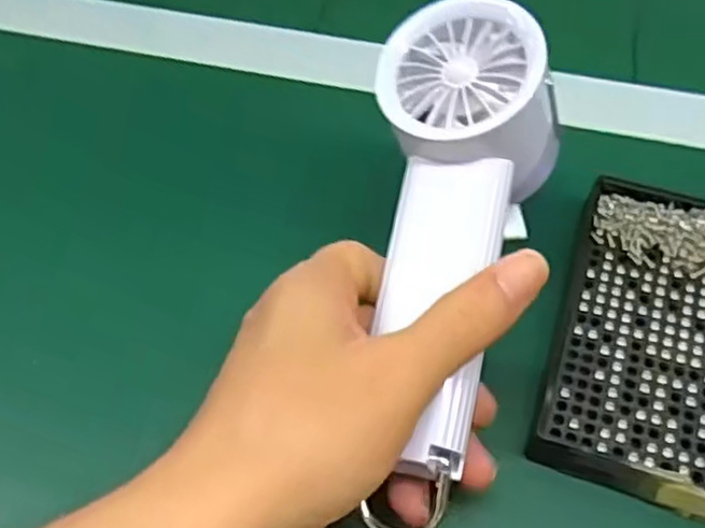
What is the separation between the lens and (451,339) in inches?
9.15

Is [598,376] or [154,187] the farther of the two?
[154,187]

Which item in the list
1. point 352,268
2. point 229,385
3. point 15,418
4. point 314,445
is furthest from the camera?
point 15,418

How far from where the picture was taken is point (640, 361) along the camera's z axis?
0.993 feet

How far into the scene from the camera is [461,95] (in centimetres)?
27.7

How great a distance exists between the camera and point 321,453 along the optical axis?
0.694 feet

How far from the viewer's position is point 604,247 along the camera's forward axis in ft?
1.09

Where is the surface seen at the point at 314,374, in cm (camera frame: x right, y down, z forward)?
(-1.1, 3.2, 21.7)

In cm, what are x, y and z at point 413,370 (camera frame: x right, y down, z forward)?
(1.8, 3.2, 22.5)

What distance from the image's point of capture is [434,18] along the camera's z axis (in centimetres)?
28.9

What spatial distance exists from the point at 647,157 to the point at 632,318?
0.366ft

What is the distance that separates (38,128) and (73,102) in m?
0.04

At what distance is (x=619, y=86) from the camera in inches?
15.28

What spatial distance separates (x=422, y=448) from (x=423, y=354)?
0.114 feet

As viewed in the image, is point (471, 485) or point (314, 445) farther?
point (471, 485)

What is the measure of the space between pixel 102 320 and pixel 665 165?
55.6 cm

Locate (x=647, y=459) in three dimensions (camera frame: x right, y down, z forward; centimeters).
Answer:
(11.2, 7.4, 28.0)

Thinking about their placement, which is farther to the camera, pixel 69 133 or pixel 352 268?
pixel 69 133

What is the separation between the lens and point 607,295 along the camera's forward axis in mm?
321

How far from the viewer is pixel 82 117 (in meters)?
0.65

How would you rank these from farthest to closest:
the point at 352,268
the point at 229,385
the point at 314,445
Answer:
the point at 352,268 → the point at 229,385 → the point at 314,445

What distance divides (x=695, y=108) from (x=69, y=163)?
50.6 centimetres

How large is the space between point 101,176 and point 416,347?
528 mm
